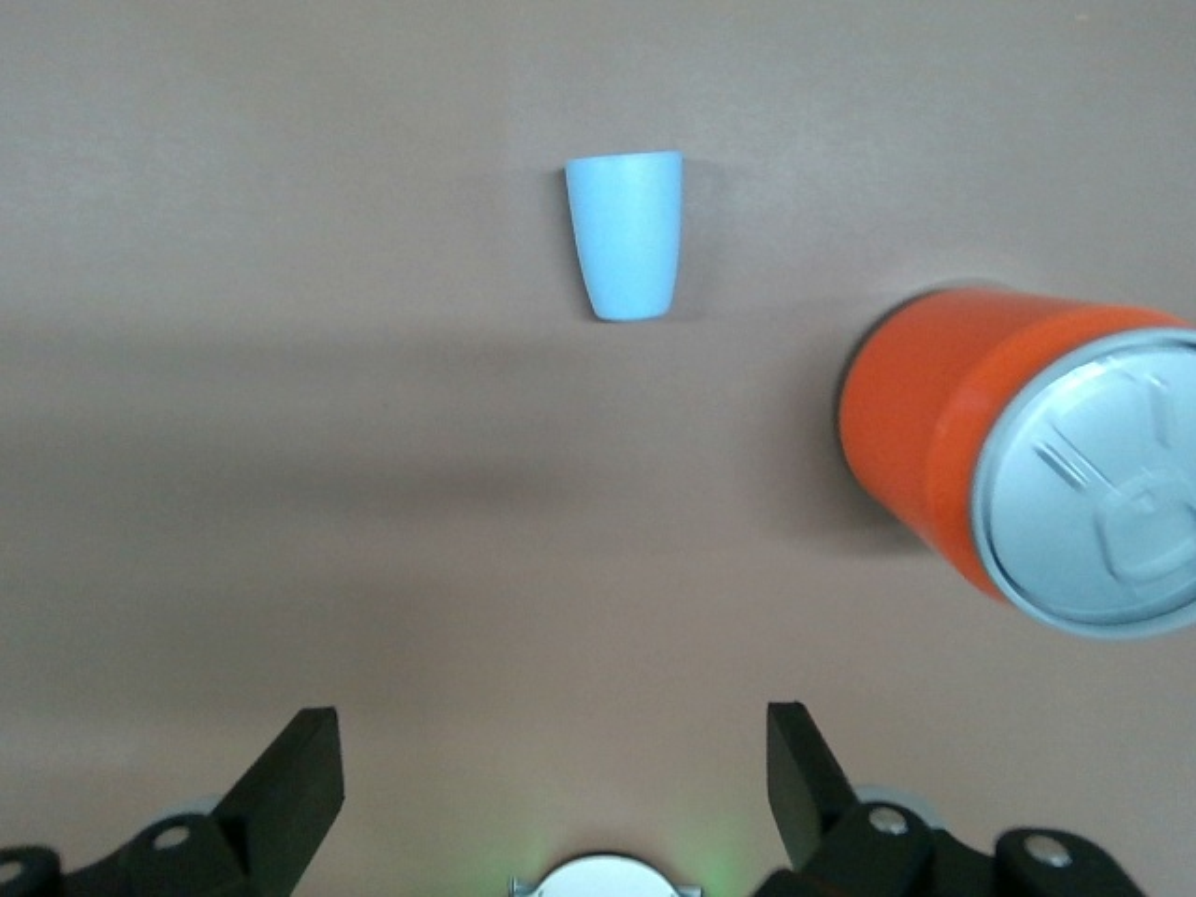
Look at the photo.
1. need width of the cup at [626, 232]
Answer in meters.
It's about 0.071 meters across.
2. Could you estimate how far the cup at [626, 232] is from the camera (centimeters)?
Approximately 46.4 centimeters.
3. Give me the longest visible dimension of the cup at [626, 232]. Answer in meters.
Maybe 0.106 meters.
